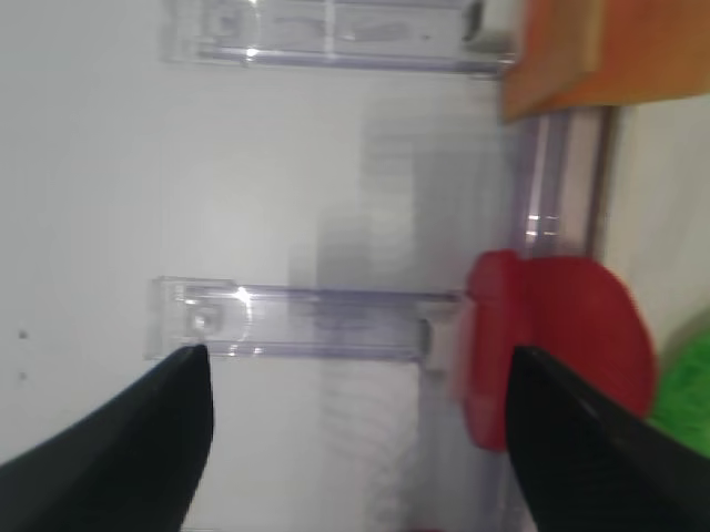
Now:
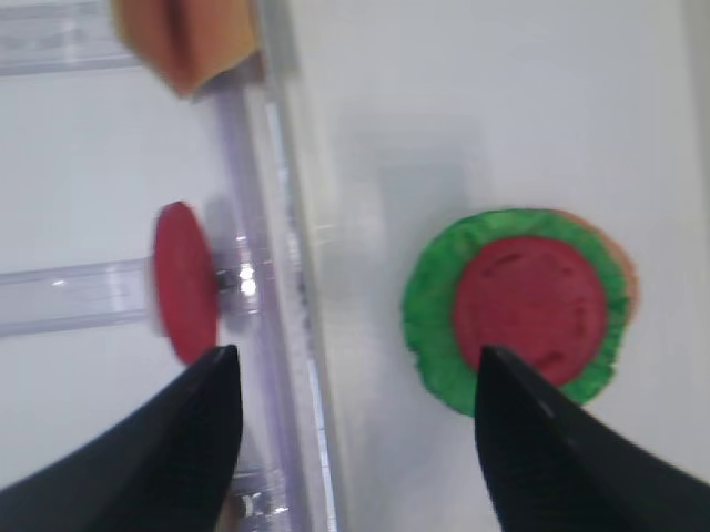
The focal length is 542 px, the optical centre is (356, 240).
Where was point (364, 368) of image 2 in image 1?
hidden
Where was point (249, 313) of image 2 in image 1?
hidden
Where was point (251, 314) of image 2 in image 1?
hidden
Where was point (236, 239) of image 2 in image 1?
hidden
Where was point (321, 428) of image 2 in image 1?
hidden
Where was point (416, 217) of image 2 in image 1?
out of view
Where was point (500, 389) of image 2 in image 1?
on the gripper
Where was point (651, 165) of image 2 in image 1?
out of view
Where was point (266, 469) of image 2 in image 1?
out of view
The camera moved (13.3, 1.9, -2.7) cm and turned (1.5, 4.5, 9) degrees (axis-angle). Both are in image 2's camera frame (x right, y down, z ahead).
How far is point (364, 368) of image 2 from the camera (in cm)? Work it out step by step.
Same point in image 1: hidden, so can't triangulate
Depth by eye ≈ 30.0 cm
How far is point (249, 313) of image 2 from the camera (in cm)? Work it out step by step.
Same point in image 1: hidden, so can't triangulate
Depth by eye ≈ 29.1 cm
